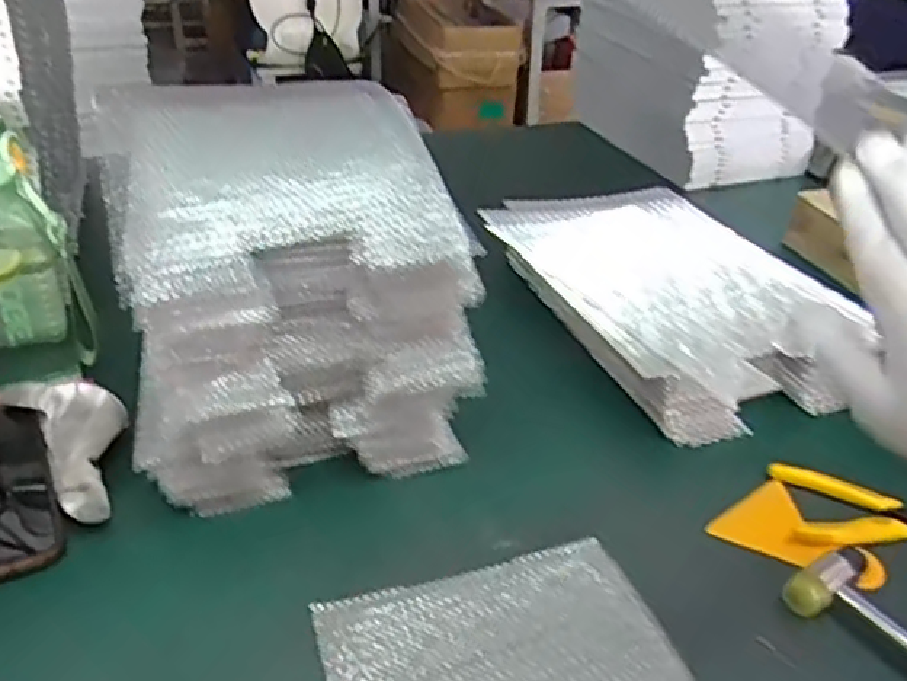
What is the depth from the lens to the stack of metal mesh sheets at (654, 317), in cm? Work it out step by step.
Edges: (504, 200), (842, 409)
Real size across the line of sight ≈ 38.2 cm
Size in pixels = √((842 - 504)² + (409 - 200)²) = 397 px
Focal length ≈ 830 px
Distance from the camera = focal length × real size / size in pixels = 830 × 38.2 / 397 = 79.9 cm
